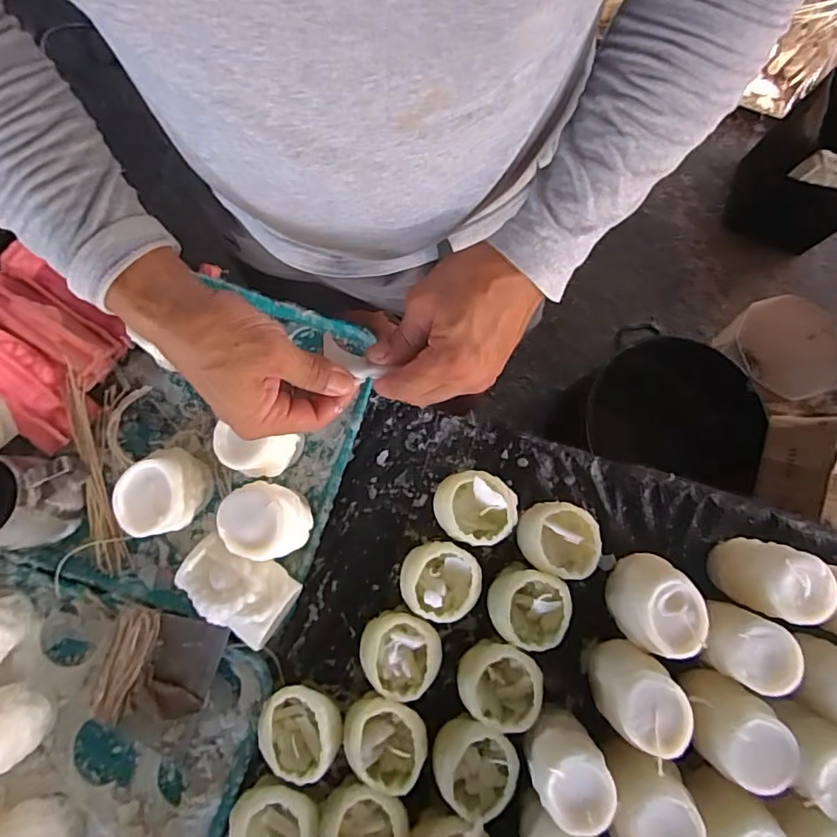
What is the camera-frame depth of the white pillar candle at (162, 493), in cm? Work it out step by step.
Opposite edges: (112, 493), (212, 493)
Physical size across the line of sight ≈ 9.9 cm
Size in pixels = 212 - 112 = 100 px
Focal length ≈ 540 px
Depth = focal length × physical size / size in pixels = 540 × 9.9 / 100 = 53.5 cm
